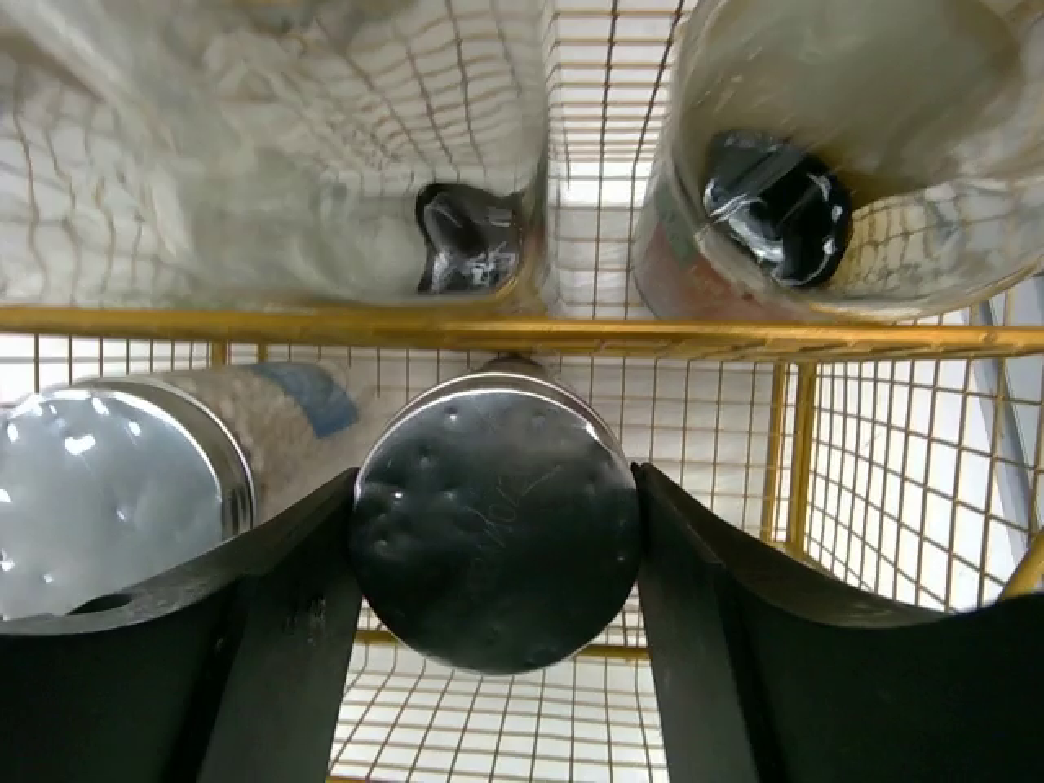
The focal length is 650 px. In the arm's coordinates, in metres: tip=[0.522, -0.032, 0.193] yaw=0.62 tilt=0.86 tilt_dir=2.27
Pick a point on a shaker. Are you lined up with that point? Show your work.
Shaker: at (496, 522)
Spot straight below the gripper: (502, 479)
Gap right in the picture: about 0.003 m
Gap up in the picture: about -0.003 m
Picture right, in the arm's axes = (cos(yaw), sin(yaw)) = (cos(0.62), sin(0.62)) = (0.814, 0.581)
Picture up, in the arm's axes = (-sin(yaw), cos(yaw)) = (-0.581, 0.814)
Move = gap right * picture right + gap up * picture up = 0.003 * (0.814, 0.581) + (-0.003) * (-0.581, 0.814) = (0.004, -0.001) m
Goal = tip + move = (0.522, -0.032) + (0.004, -0.001) = (0.526, -0.033) m
Distance to move = sqrt(0.004^2 + (-0.001)^2) = 0.004 m
Lined up (within 0.02 m)? 0.004 < 0.02, so yes
